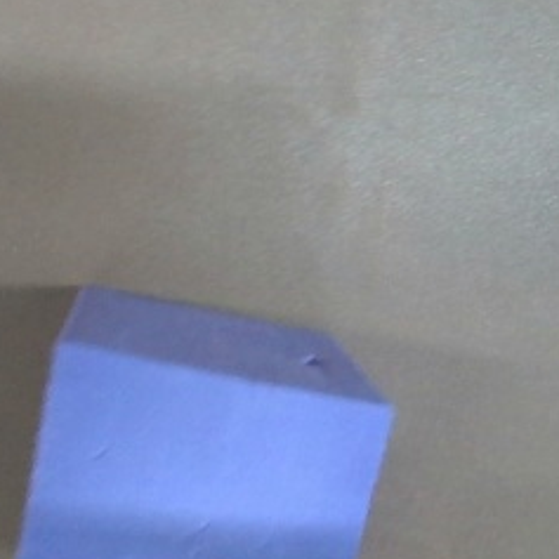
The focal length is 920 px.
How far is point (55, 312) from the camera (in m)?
0.213
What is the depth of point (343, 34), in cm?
20.3
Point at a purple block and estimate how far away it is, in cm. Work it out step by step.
Location: (211, 444)
Edge pixels: (33, 468), (359, 535)
Apparent size = √((359 − 33)² + (535 − 468)²) = 333 px
Actual size ≈ 6.0 cm
Depth = focal length × actual size / apparent size = 920 × 6.0 / 333 = 16.6 cm
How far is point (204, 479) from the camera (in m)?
0.163
